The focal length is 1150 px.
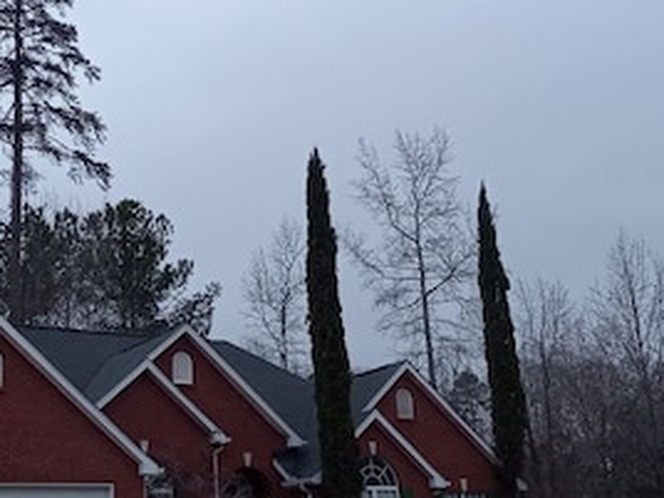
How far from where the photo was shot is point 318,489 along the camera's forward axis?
29.6 m

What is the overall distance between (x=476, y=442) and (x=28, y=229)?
63.5ft

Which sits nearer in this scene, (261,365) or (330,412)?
(330,412)

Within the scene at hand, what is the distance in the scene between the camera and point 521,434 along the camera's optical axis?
33704mm

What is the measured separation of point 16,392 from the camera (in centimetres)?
2215

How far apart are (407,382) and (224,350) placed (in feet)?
17.9

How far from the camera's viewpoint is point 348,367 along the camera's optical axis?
29.4 m

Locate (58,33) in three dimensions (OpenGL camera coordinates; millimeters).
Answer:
(-9345, 7365, -38386)

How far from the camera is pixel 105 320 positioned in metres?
45.6

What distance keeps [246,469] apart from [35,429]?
893cm

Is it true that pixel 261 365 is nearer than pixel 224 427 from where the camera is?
No

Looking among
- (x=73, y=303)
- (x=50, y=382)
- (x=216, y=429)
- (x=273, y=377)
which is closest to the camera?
(x=50, y=382)

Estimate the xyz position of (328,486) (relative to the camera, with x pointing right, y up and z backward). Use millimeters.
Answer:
(-116, -5843, -28346)

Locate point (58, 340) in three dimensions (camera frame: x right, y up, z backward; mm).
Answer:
(-7528, -2527, -31002)

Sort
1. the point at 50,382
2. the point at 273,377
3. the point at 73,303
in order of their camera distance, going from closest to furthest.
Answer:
1. the point at 50,382
2. the point at 273,377
3. the point at 73,303

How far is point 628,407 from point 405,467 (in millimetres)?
9499

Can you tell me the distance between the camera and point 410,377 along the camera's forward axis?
1310 inches

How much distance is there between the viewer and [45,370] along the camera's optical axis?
22617mm

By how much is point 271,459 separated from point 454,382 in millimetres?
27750

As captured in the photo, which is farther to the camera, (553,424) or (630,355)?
(553,424)

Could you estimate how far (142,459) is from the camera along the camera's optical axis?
919 inches

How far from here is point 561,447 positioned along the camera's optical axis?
42760mm

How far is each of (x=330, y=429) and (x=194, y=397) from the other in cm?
379
